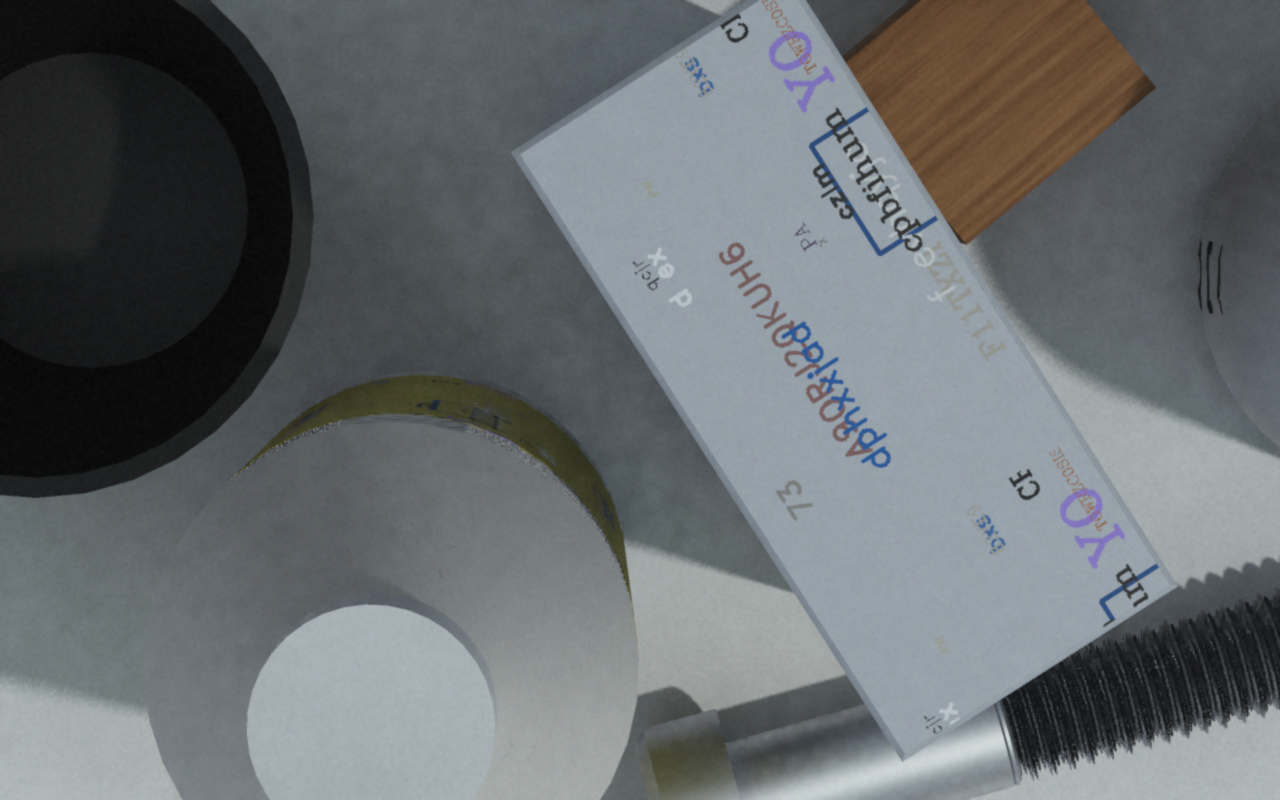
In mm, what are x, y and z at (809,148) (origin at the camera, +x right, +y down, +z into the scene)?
(20, -30, 495)

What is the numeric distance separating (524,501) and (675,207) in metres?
0.063

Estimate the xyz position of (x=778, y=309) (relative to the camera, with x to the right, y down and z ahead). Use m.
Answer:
(0.017, -0.011, 0.497)

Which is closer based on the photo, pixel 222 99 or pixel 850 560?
pixel 850 560

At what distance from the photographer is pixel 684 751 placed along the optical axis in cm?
65.7

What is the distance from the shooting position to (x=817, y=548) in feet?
1.635

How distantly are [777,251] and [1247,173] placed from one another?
0.565 ft

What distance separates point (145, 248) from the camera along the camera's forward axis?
0.672 meters

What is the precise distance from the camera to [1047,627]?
499 mm

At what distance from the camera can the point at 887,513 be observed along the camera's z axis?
49.8 cm

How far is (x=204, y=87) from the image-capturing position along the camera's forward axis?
65.5 centimetres

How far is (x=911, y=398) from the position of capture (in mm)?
497

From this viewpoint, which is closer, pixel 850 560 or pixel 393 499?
pixel 850 560

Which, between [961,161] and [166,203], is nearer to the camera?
[961,161]

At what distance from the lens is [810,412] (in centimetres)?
49.7

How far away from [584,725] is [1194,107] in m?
0.192

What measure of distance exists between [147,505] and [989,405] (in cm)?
22.0
